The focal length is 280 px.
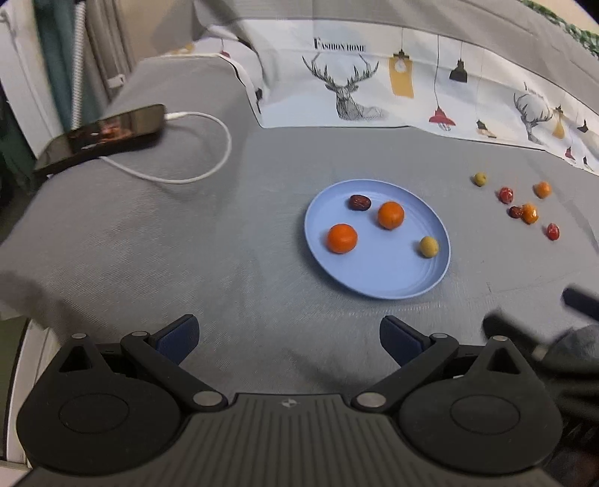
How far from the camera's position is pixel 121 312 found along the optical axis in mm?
172

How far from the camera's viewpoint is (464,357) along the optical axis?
7.9cm

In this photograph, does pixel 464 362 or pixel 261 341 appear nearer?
pixel 464 362

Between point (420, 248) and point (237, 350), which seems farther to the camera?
point (420, 248)

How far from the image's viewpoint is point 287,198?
1.340 feet

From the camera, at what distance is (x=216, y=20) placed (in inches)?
19.12

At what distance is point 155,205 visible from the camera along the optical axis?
0.746 ft

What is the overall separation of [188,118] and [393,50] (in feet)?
1.811

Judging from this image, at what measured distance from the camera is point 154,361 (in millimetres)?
74

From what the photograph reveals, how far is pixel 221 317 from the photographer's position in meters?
0.243

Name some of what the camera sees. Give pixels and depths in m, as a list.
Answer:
- date (360, 202): 0.389 m
- tabletop (225, 262): 0.285 m
- plate (378, 285): 0.324 m

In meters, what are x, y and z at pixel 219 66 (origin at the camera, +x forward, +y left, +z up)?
(0.392, 0.124, 0.315)

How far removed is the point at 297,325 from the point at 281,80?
0.538m

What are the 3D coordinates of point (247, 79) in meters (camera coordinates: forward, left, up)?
(0.457, 0.085, 0.326)

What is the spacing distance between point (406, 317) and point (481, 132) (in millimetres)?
596

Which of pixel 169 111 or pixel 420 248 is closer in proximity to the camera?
pixel 169 111

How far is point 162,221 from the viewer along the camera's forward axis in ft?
0.753

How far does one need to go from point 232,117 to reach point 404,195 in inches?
11.54
